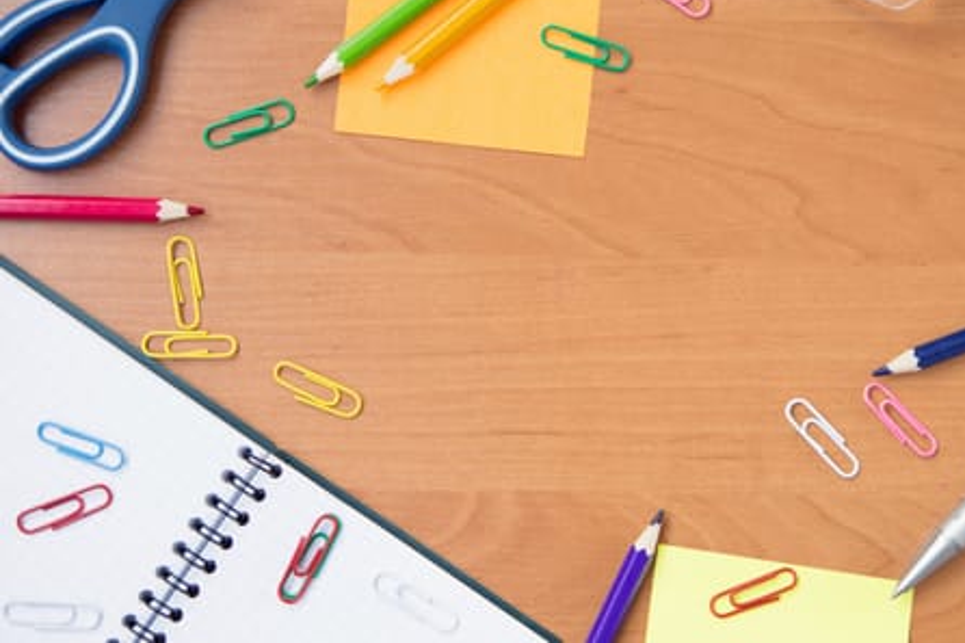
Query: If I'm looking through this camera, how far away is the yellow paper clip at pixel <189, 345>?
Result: 527 millimetres
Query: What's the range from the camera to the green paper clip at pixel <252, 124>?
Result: 532 millimetres
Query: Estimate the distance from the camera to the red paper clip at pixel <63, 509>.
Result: 523 millimetres
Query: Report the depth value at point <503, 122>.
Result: 530 millimetres
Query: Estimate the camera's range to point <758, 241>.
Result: 526 millimetres
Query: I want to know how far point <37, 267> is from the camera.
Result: 527 millimetres
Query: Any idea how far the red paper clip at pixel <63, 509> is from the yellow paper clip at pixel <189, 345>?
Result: 58 millimetres
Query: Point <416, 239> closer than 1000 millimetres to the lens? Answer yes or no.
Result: yes
